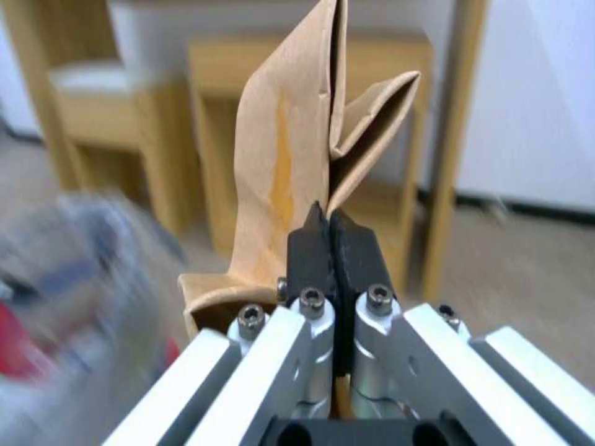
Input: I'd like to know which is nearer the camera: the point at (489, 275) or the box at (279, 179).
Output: box at (279, 179)
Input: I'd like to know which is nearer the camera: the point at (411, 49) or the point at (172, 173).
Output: point at (411, 49)
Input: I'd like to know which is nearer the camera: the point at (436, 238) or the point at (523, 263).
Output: point at (436, 238)
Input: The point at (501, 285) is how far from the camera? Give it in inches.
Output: 32.1
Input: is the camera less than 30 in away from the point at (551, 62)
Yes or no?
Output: No.
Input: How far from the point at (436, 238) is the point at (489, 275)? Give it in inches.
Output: 10.7
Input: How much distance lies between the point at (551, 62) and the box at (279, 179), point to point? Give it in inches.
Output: 44.4
